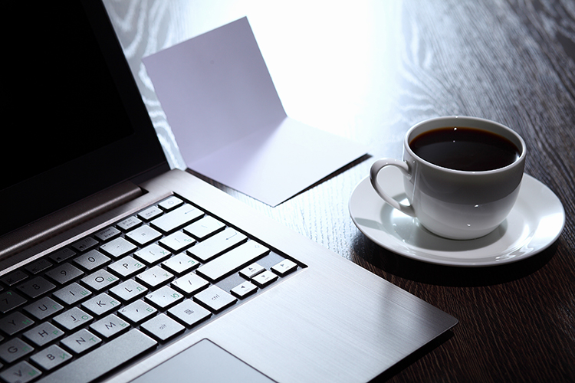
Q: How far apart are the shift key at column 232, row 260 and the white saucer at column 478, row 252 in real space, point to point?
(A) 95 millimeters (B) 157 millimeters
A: (B) 157 millimeters
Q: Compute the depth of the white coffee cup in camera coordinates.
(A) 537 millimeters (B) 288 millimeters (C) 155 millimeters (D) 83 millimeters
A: (A) 537 millimeters
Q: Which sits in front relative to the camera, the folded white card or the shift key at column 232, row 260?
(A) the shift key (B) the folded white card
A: (A) the shift key
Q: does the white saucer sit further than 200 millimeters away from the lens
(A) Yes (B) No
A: (A) Yes
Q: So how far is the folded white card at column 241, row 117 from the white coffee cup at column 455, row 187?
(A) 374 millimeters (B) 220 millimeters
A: (B) 220 millimeters
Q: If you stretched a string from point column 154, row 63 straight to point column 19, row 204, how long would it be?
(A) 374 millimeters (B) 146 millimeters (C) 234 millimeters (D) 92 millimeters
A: (B) 146 millimeters
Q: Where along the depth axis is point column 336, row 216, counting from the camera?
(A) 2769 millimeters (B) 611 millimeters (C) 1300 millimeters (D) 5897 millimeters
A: (B) 611 millimeters
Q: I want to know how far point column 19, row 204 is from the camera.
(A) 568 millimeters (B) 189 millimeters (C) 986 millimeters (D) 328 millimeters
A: (A) 568 millimeters
